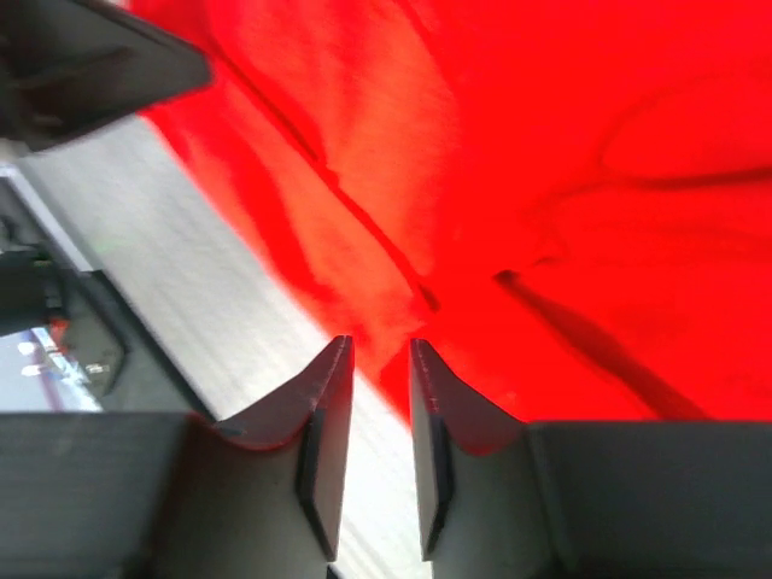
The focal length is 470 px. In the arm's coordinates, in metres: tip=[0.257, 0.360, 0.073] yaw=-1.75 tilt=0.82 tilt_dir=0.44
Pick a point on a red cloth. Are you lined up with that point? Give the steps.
Red cloth: pixel (403, 151)
Spot straight below the gripper: (446, 308)
Gap right in the image ≈ -0.017 m
Gap up in the image ≈ 0.061 m
Image right, in the arm's axes = (cos(yaw), sin(yaw)) = (cos(-1.75), sin(-1.75)) = (-0.178, -0.984)
Image up, in the arm's axes = (-sin(yaw), cos(yaw)) = (0.984, -0.178)
Move = gap right × image right + gap up × image up = -0.017 × (-0.178, -0.984) + 0.061 × (0.984, -0.178) = (0.063, 0.006) m
Target = tip + move = (0.257, 0.360) + (0.063, 0.006) = (0.320, 0.366) m
Length of the move = √(0.063² + 0.006²) = 0.063 m
Lined up (within 0.02 m)? 0.063 ≥ 0.02, so no
